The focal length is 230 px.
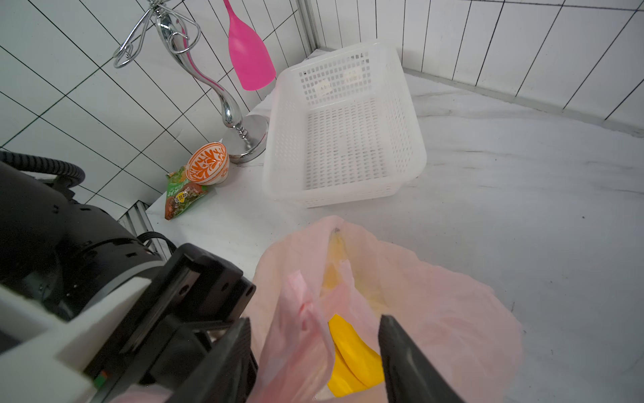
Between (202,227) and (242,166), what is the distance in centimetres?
16.9

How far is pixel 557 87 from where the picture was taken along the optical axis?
0.397m

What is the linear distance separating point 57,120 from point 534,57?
0.901m

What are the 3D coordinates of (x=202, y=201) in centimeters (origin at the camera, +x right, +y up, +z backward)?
(-27.6, -0.1, -56.3)

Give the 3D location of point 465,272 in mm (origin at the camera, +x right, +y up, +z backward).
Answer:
(229, -99, -337)

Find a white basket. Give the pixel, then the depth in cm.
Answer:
(344, 139), 52.9 cm

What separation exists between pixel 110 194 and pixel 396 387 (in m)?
0.722

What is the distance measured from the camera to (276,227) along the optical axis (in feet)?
1.525

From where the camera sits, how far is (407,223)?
0.397 metres

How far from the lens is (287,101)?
1.771ft

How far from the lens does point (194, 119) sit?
0.626m

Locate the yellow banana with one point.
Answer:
(351, 352)

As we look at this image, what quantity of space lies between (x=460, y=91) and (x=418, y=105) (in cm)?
9.1

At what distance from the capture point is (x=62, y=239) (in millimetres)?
134

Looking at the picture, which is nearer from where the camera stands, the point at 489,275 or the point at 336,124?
the point at 489,275

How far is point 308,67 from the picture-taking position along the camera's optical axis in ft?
1.769

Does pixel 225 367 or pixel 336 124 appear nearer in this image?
pixel 225 367

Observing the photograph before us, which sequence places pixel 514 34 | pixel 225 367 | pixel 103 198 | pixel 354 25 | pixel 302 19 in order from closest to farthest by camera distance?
pixel 225 367 → pixel 514 34 → pixel 103 198 → pixel 354 25 → pixel 302 19

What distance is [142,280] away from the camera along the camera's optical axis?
0.114 meters

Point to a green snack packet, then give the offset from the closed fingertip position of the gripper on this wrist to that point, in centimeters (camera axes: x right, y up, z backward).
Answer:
(183,195), offset (-31.2, 6.4, -44.6)

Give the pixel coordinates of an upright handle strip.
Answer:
(298,306)
